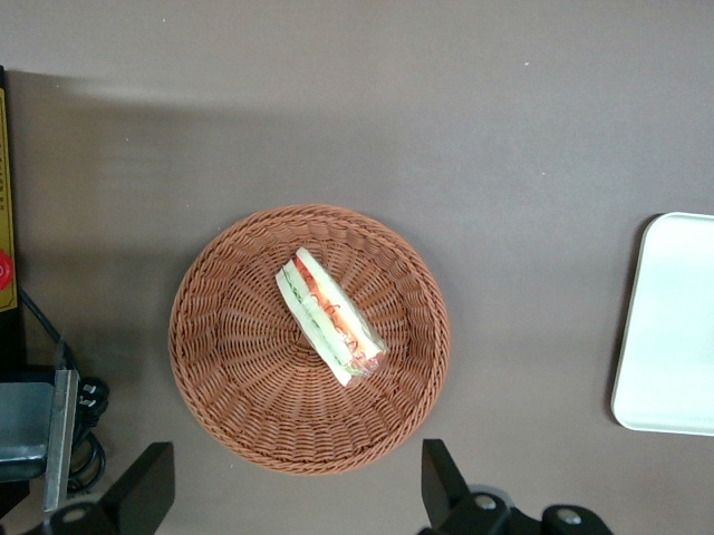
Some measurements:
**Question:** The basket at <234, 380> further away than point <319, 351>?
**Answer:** yes

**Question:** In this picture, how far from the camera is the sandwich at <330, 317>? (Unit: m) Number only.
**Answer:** 0.398

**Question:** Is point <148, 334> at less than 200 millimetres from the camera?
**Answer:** no

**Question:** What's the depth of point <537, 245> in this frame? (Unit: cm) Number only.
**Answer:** 49.6

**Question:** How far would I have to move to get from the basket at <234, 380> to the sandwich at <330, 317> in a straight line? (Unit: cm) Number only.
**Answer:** 17.8

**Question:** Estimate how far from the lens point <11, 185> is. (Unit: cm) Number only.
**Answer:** 47.2

